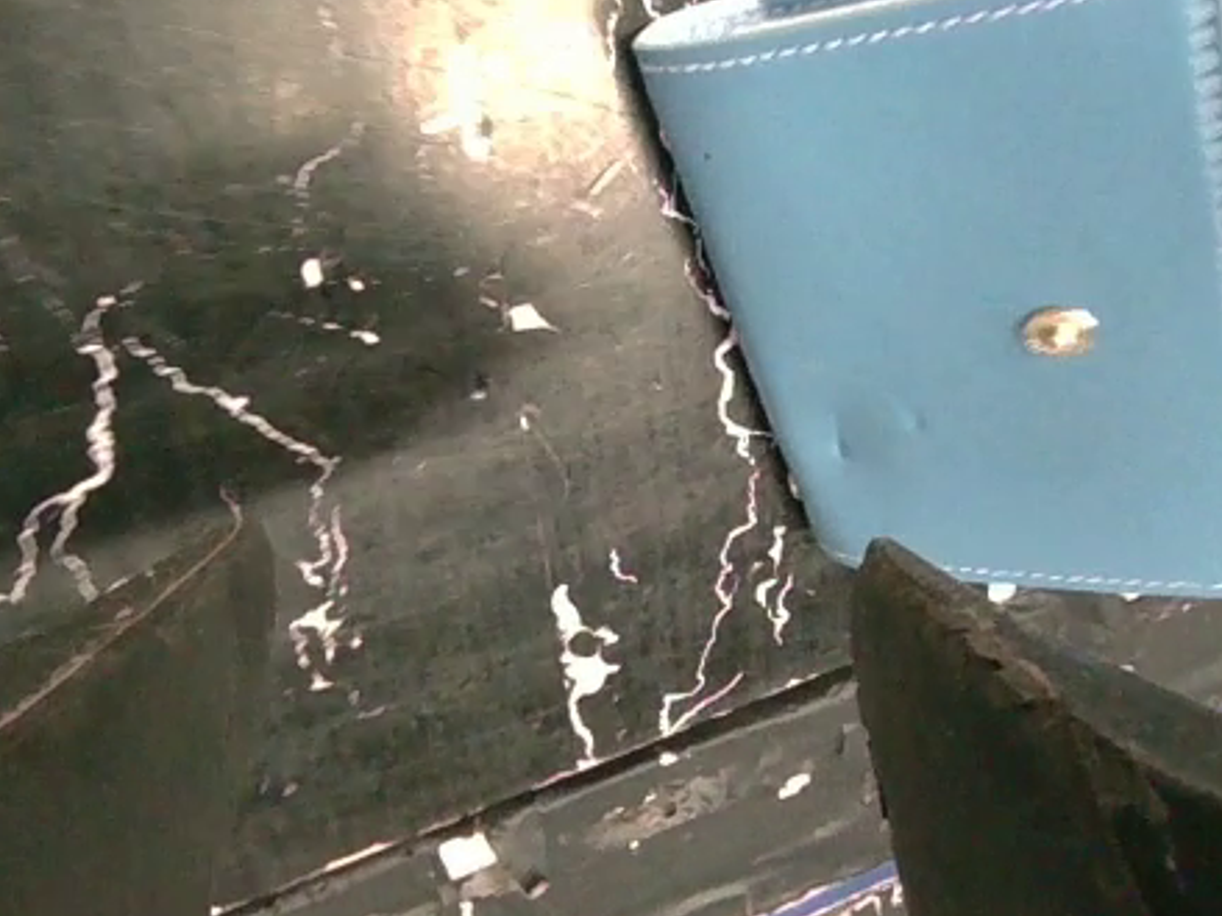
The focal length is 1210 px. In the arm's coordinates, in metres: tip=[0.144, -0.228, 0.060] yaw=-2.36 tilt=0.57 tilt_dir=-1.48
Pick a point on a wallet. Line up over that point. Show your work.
Wallet: at (1014, 268)
Spot straight below the gripper: (440, 400)
Offset right in the image ≈ 0.071 m
Offset up in the image ≈ 0.026 m
Image right, in the arm's axes = (cos(yaw), sin(yaw)) = (cos(-2.36), sin(-2.36)) = (-0.710, -0.704)
Image up, in the arm's axes = (-sin(yaw), cos(yaw)) = (0.704, -0.710)
Move = offset right * image right + offset up * image up = 0.071 * (-0.710, -0.704) + 0.026 * (0.704, -0.710) = (-0.032, -0.068) m
New position = tip + move = (0.144, -0.228) + (-0.032, -0.068) = (0.112, -0.296) m
Length of the move = sqrt((-0.032)^2 + (-0.068)^2) = 0.075 m
Lined up before moving (within 0.02 m)? 0.075 >= 0.02, so no
